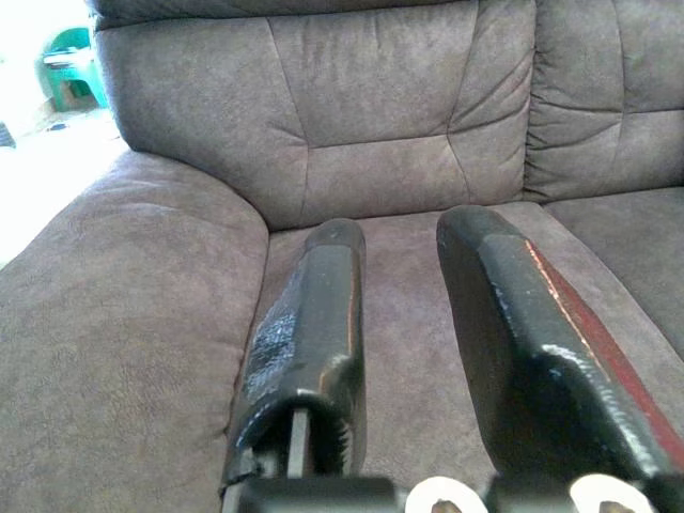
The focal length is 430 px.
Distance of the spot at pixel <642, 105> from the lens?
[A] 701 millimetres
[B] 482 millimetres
A

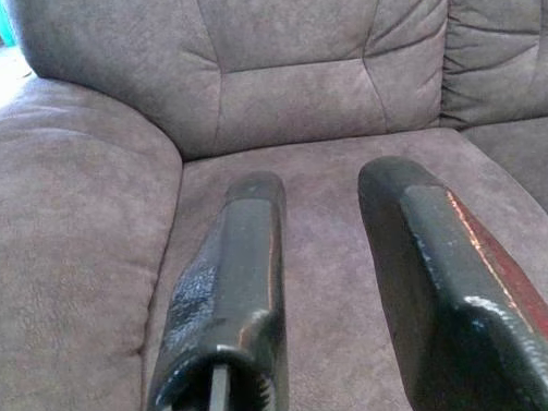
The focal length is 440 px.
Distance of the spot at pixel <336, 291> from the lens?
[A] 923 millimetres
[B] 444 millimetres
B

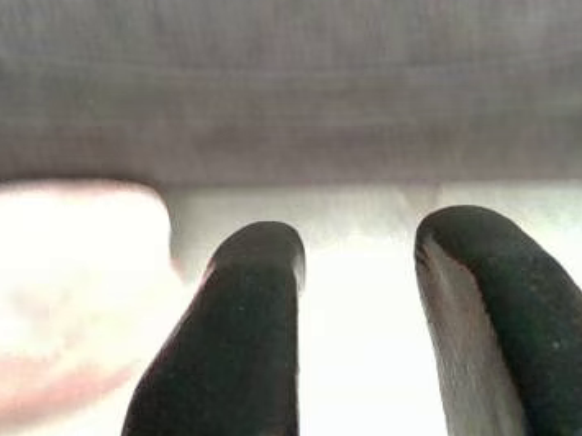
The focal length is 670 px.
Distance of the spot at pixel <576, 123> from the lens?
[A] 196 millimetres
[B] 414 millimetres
B

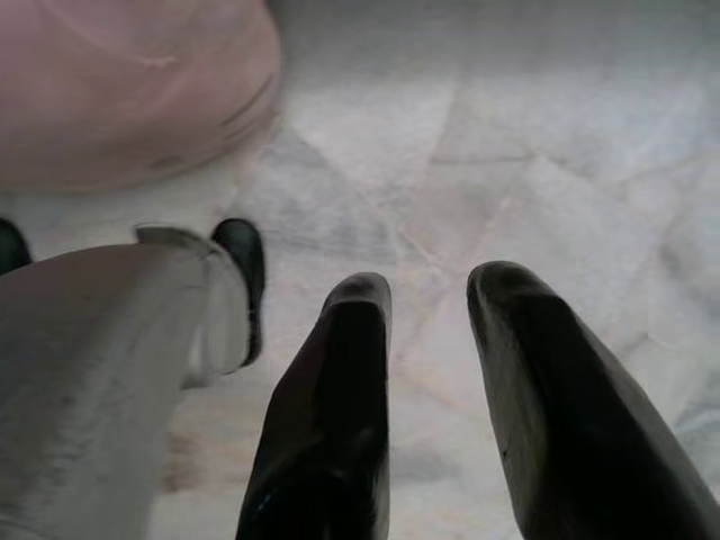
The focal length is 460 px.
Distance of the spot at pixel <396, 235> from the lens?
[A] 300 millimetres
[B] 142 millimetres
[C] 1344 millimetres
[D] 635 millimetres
D

